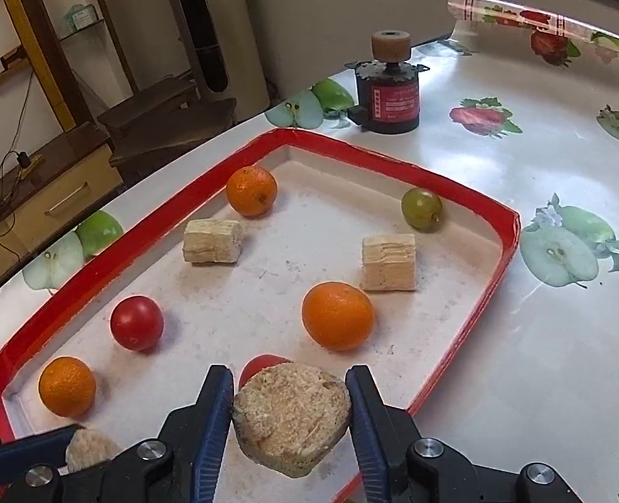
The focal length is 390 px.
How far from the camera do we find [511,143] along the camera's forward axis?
0.306 metres

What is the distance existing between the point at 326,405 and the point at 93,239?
0.248m

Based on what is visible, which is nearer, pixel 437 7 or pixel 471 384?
pixel 471 384

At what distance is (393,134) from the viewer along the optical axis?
0.336 meters

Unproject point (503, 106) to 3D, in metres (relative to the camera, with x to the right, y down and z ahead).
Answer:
(0.208, -0.157, 0.355)

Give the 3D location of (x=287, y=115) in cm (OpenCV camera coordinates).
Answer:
(-2.0, -12.9, 35.1)

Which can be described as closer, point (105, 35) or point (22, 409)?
point (22, 409)

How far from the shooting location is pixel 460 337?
162 mm

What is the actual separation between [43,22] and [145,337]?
6.166 ft

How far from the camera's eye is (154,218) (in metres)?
0.251

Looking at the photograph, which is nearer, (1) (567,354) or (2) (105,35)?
(1) (567,354)

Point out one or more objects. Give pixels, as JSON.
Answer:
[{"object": "tomato", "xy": [260, 365]}]

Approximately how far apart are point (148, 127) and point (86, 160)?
0.515m

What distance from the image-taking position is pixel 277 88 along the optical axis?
6.911 feet

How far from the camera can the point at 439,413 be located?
0.164 metres

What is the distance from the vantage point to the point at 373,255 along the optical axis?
0.202 meters

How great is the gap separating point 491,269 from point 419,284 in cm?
4.7

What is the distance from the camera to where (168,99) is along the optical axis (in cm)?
130.5
